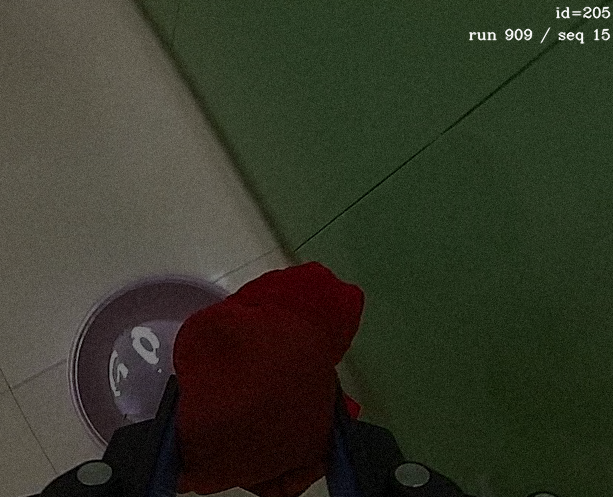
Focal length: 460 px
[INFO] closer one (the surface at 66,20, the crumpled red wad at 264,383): The crumpled red wad at 264,383
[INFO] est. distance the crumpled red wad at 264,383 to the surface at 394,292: 41.5 centimeters
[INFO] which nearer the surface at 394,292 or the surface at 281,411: The surface at 281,411
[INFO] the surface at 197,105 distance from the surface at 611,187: 65.4 centimeters
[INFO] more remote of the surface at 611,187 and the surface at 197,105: The surface at 197,105
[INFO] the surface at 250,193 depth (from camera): 72.5 centimeters
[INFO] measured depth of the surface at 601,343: 28.3 centimeters
